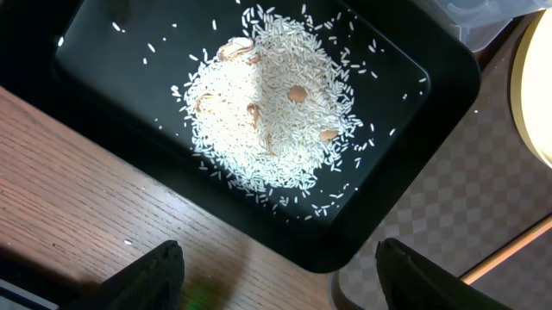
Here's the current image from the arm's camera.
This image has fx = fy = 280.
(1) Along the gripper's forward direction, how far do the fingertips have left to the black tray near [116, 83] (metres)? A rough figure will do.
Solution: 0.14 m
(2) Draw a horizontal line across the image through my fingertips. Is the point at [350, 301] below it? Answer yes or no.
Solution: Yes
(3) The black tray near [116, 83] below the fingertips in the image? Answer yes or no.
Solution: No
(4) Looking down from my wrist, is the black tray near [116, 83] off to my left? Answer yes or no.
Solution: Yes
